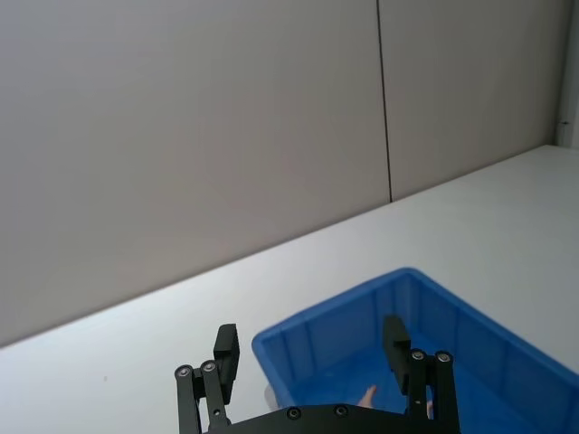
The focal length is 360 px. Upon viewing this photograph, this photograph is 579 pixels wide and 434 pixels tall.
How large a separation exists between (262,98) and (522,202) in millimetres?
457

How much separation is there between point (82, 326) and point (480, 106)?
74.5cm

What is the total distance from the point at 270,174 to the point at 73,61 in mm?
275

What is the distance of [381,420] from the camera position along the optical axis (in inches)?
4.67

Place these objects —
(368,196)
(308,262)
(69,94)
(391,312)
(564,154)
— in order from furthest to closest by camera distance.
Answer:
(564,154) > (368,196) > (308,262) > (69,94) > (391,312)

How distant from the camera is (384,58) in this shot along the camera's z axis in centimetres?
55.3

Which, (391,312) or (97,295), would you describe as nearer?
(391,312)

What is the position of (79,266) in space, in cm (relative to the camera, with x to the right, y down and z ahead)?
(-27.0, 7.0, 45.0)

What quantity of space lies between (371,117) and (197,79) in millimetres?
278

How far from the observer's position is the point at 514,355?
0.838 ft

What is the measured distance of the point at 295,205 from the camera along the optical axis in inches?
22.11

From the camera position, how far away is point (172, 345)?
1.323 feet

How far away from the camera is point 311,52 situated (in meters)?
0.504

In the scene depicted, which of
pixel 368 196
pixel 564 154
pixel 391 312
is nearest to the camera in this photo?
pixel 391 312

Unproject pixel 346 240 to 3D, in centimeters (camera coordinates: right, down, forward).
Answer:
(8.6, 4.4, 55.9)

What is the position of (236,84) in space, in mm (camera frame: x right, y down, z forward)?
(-73, -170, 476)

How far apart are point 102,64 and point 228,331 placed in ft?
1.242

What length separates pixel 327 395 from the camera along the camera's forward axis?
31.3 cm

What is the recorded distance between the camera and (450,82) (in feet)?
2.033

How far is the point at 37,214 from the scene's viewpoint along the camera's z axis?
1.370ft

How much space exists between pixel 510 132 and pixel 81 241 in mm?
789

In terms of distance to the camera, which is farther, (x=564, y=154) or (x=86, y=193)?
(x=564, y=154)

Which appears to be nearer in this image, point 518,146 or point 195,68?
point 195,68
